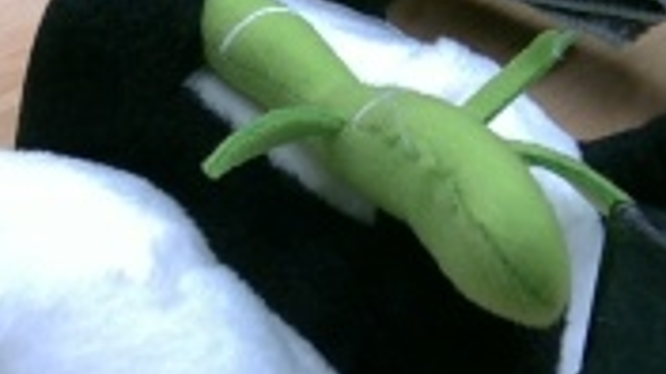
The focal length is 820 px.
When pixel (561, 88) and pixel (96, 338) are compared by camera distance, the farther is pixel (561, 88).
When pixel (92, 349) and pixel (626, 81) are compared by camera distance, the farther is pixel (626, 81).
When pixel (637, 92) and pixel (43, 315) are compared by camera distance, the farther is pixel (637, 92).
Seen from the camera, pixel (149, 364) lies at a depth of 0.11 metres.
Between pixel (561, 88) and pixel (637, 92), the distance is 0.04 metres.
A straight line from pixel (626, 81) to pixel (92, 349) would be 0.34 metres long.
